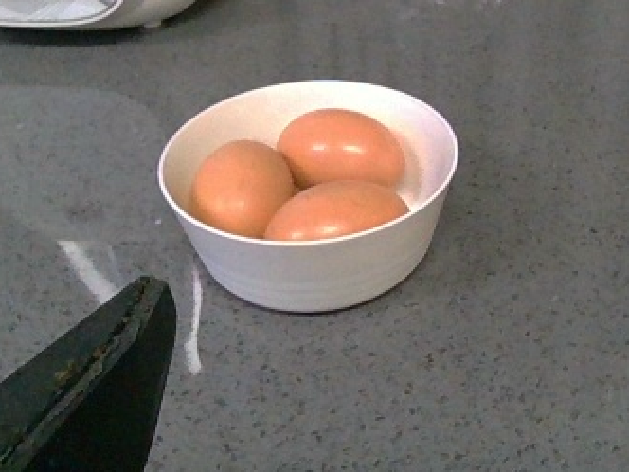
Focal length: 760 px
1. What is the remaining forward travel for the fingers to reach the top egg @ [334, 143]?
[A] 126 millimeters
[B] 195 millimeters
B
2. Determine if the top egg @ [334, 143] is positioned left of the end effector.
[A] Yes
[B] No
A
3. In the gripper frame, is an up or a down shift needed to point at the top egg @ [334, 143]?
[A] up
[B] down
B
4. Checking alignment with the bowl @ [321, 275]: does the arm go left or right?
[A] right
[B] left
B
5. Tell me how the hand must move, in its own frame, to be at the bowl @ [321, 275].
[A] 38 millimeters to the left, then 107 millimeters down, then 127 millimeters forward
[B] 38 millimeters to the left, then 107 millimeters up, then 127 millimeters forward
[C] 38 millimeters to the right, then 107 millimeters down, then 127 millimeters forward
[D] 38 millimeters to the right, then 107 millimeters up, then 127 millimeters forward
A
